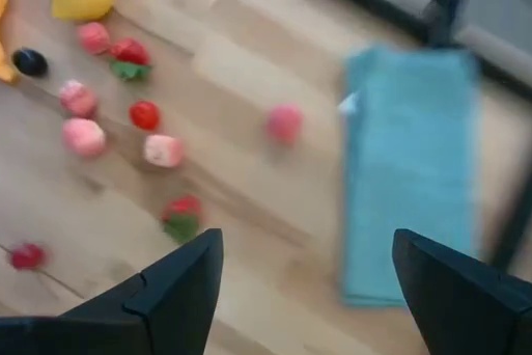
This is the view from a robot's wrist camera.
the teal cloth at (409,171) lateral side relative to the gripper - Right.
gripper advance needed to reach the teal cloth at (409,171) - 19.2 cm.
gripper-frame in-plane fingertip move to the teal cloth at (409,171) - Right 9.9 cm, then down 4.0 cm.
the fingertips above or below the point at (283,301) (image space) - Above.
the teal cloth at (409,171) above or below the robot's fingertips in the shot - Above.
